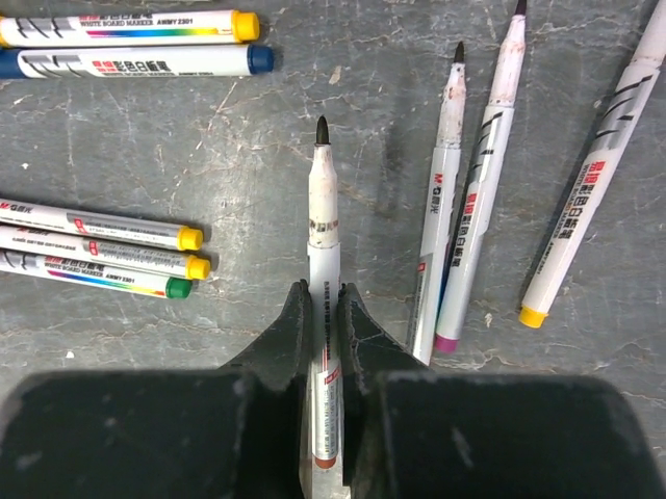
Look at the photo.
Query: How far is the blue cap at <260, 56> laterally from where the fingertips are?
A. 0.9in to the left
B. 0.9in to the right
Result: A
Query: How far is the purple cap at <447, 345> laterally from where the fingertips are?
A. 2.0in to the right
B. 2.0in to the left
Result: A
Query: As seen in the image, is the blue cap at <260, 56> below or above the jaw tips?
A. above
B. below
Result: A
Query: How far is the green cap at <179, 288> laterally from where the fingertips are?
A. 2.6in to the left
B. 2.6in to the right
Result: A
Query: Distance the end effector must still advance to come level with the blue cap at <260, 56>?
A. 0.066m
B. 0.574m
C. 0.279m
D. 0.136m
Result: A
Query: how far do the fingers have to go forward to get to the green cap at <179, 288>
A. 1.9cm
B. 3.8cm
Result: A
